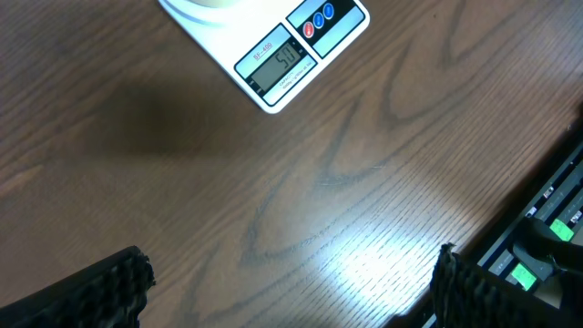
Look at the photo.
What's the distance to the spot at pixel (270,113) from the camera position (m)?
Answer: roughly 0.300 metres
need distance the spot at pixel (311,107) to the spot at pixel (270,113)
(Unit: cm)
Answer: roughly 4.7 centimetres
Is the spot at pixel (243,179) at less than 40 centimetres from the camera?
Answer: yes
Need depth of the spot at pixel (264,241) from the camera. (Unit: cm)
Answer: roughly 30.6 centimetres
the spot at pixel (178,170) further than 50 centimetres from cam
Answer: no
